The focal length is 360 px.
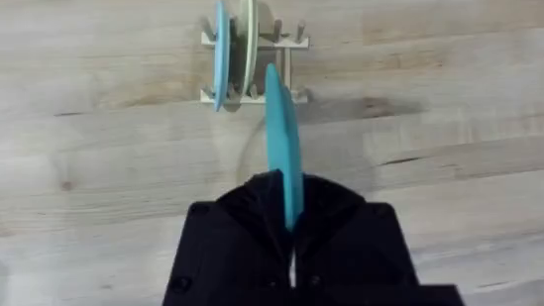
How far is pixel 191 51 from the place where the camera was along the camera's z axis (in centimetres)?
44.3

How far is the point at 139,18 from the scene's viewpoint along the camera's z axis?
0.442m

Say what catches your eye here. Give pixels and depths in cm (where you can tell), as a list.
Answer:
- cream plate (247, 36)
- paler blue plate (222, 50): 32.9 cm
- small light-wood dowel rack (290, 43): 42.9 cm

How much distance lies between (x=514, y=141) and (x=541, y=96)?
6.7cm

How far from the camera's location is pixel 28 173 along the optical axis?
44.1cm

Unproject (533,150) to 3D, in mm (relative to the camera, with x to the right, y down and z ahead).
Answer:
(335, -4, 450)

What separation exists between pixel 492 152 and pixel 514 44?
5.54 inches

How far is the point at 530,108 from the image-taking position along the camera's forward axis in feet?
1.474

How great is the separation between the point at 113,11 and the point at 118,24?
1.6 centimetres

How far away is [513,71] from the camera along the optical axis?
0.449 metres

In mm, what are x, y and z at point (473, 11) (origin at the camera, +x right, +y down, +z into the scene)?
(254, -179, 448)

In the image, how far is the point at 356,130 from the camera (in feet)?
1.464

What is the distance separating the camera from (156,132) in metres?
0.443

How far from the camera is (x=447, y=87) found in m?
0.448

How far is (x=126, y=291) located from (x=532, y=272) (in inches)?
20.06
